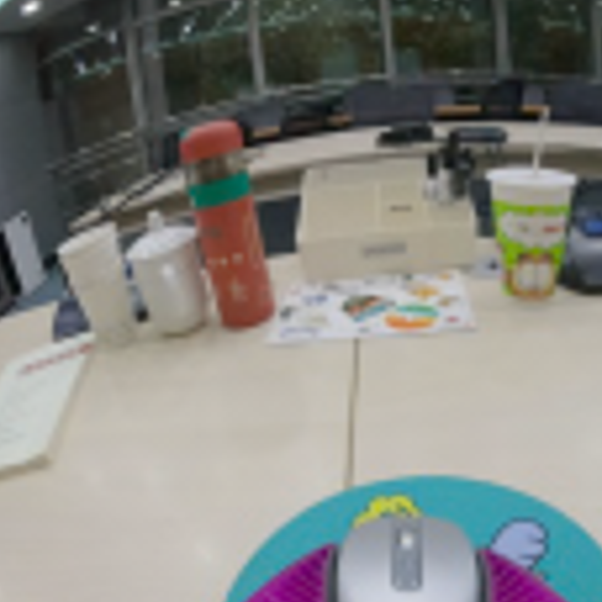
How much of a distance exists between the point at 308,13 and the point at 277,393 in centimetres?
520.4

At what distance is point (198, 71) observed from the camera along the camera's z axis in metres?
4.737

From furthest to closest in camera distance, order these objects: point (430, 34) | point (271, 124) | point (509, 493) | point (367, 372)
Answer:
point (430, 34) → point (271, 124) → point (367, 372) → point (509, 493)

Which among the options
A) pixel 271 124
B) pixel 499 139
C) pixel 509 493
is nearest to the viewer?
pixel 509 493

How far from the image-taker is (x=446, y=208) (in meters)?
0.555

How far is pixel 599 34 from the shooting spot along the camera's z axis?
3983mm

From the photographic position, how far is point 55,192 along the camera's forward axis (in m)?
4.944

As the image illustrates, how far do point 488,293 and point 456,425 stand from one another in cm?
22.0

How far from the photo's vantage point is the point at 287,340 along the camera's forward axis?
0.467 m

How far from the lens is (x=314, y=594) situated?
10.3 centimetres

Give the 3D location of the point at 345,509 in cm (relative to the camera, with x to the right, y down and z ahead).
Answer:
(2.4, 12.6, 26.1)

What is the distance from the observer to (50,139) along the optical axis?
4.710 meters

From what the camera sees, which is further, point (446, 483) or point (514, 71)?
point (514, 71)

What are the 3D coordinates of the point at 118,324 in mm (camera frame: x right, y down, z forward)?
(-229, 21, 545)

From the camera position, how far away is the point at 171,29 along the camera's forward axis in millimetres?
4518

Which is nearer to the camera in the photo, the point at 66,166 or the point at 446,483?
the point at 446,483

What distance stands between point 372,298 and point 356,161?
3.689 feet

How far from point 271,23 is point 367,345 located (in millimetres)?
5174

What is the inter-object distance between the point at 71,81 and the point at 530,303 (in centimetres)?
590.9

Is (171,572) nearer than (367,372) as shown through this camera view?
Yes

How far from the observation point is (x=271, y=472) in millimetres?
309

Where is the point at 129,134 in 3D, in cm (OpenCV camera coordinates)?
(-204.3, -194.1, 478.8)

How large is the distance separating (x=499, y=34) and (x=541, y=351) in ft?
17.562
